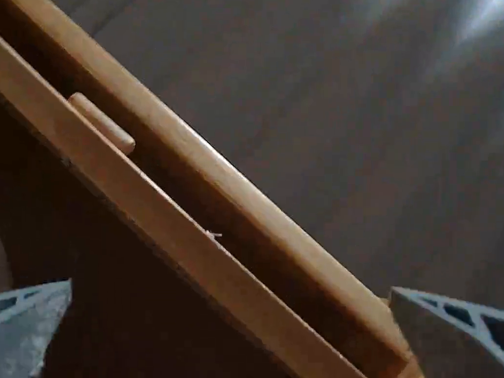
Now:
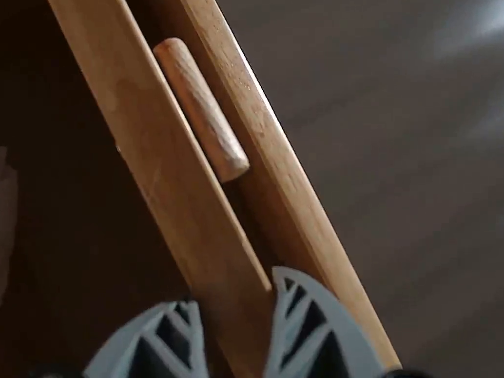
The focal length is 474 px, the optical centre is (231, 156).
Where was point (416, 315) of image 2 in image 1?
[443, 260]
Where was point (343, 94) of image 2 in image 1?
[298, 87]
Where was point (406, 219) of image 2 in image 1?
[399, 176]
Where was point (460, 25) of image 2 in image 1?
out of view
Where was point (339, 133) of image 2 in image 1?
[307, 123]
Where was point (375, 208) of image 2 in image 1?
[367, 177]
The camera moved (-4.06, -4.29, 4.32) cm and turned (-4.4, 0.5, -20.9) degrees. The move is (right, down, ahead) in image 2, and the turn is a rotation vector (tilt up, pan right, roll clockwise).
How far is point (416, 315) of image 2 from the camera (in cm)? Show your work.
Same point in image 1: (443, 260)
Lens distortion: too large to triangulate
Depth ≈ 101.6 cm
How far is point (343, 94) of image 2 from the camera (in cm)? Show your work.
Same point in image 1: (298, 87)
Lens distortion: small
Corrected for the turn = (298, 87) rotated by (4.4, -0.5, 20.9) degrees = (322, 78)
Disparity in x = 322 - 343 = -21 px
Pixels from centre = 322 - 231 = 91 px
Depth = (focal length · move right - pixels from centre · move ahead) / disparity = (474 · (-4.06) - 91 · 4.32) / (-21) = (-1924.44 - 393.12) / (-21) = -2317.56 / (-21) = 110.4 cm
